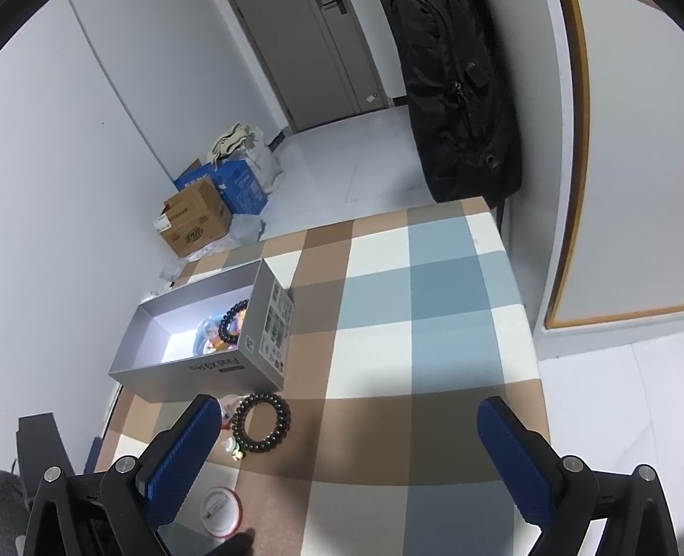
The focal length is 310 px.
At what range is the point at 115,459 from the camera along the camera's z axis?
0.227m

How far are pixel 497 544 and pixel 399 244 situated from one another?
0.270 metres

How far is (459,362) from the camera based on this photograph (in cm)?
19.4

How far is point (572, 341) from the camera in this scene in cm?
49.1

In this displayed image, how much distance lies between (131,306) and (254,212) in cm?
73.3

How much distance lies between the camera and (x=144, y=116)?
3.546 feet

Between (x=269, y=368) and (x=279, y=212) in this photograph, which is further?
(x=279, y=212)

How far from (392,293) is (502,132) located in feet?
1.034

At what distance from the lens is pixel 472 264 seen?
25.1 cm

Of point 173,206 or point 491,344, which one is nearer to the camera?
point 491,344

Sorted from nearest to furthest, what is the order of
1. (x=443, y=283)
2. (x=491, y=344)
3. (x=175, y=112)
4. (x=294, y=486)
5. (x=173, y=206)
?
(x=294, y=486) < (x=491, y=344) < (x=443, y=283) < (x=173, y=206) < (x=175, y=112)

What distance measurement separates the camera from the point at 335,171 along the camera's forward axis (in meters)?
1.541

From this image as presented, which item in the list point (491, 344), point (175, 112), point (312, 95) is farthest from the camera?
point (312, 95)

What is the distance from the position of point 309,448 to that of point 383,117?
88.84 inches

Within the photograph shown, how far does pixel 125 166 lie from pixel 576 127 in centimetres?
142.1

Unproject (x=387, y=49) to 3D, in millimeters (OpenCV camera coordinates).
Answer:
(316, -1724, 1812)

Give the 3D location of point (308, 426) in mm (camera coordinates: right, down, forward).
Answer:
(-25, 106, 200)

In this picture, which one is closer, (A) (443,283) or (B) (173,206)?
(A) (443,283)

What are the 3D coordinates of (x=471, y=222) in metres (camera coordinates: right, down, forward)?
(0.131, -0.059, 0.291)

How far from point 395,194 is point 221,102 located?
1.365 m

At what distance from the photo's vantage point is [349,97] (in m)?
2.161

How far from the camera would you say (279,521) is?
15.2 cm

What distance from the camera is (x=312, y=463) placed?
7.02 inches
